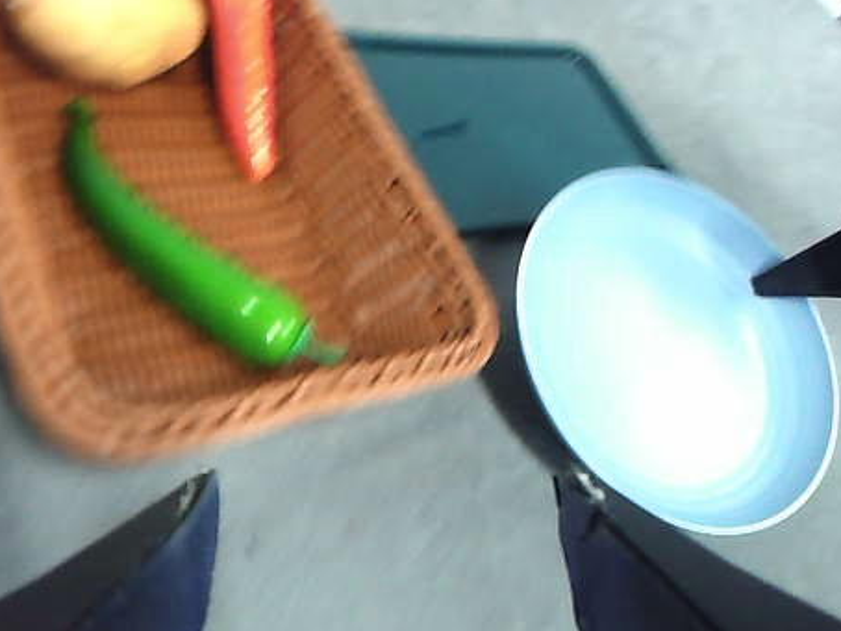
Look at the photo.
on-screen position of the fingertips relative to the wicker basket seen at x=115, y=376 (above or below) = below
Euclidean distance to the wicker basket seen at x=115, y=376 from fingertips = 23.6 centimetres
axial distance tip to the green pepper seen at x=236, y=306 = 20.9 centimetres
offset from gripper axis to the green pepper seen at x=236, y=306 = 6.2 centimetres left / 3.8 centimetres down
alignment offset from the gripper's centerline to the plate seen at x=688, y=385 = 16.4 centimetres right / 12.4 centimetres down
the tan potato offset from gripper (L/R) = 12.6 centimetres left
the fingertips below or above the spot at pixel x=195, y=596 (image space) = above
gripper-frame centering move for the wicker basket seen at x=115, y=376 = 11.0 centimetres left / 6.4 centimetres down
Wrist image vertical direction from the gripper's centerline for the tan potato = up
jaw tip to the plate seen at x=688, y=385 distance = 38.4 centimetres
